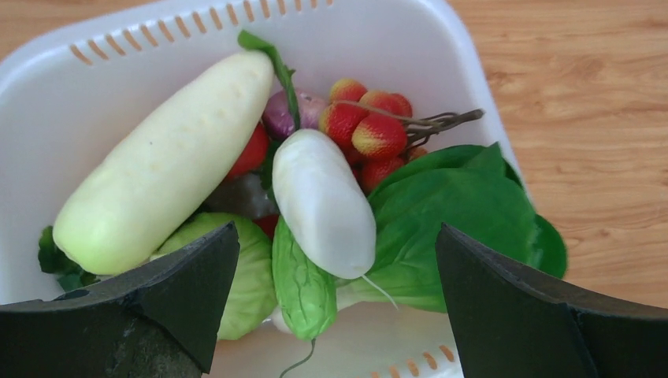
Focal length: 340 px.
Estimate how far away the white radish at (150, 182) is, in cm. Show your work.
Physical size ≈ 19.3 cm
Opposite edges: (74, 260), (270, 61)
Size in pixels = sqrt((270 - 74)^2 + (260 - 61)^2) = 279 px
Distance from the camera = focal length * physical size / size in pixels = 340 * 19.3 / 279 = 23.5 cm
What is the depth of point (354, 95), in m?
0.298
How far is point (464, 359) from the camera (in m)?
0.116
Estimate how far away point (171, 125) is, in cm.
22.8
